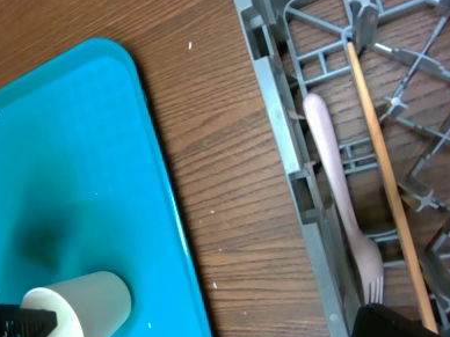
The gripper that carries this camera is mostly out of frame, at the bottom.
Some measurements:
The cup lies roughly 24.8 cm from the fingertips.
